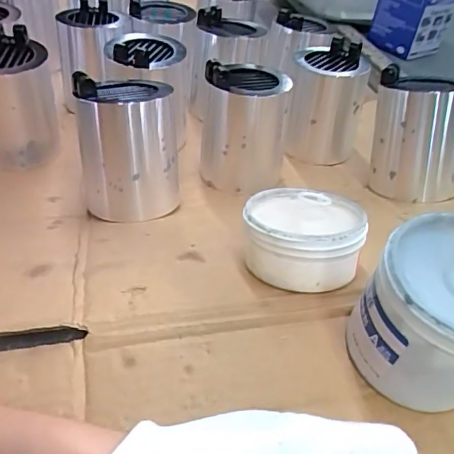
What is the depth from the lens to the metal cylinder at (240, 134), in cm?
50.5
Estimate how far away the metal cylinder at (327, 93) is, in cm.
57.4
